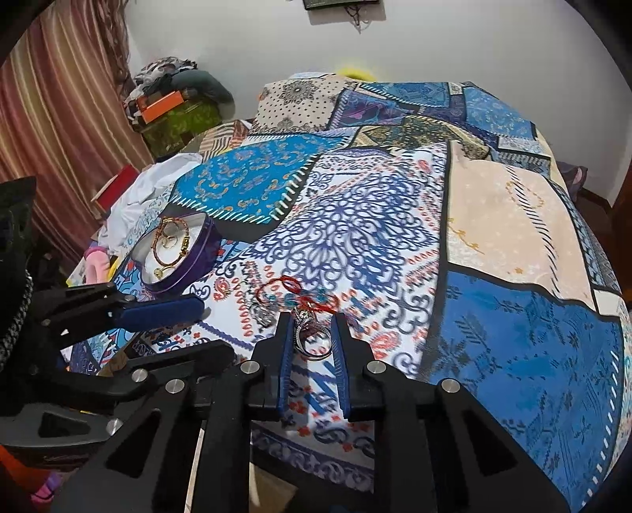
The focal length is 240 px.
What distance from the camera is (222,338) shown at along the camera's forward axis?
0.434 feet

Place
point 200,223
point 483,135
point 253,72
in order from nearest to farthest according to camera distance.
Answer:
1. point 200,223
2. point 483,135
3. point 253,72

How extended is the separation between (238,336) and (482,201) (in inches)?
9.05

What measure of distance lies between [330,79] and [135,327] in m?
0.705

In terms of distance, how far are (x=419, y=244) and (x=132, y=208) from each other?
0.849 meters

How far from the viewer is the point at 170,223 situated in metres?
0.240

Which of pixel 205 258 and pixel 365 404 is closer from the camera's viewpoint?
pixel 365 404

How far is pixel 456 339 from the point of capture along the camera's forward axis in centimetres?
10.3

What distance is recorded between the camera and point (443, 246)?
147mm

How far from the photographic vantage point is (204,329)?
13.9cm

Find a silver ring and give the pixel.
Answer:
(311, 336)

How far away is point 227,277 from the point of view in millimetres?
162

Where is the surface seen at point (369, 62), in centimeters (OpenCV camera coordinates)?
(34.2, -109.6, 98.1)

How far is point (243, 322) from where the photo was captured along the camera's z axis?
0.457 ft

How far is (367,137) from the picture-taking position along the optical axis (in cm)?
36.5

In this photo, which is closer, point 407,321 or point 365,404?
point 365,404

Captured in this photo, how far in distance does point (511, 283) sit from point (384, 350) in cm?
9.7

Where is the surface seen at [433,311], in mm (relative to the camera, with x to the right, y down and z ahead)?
(67, 27, 116)
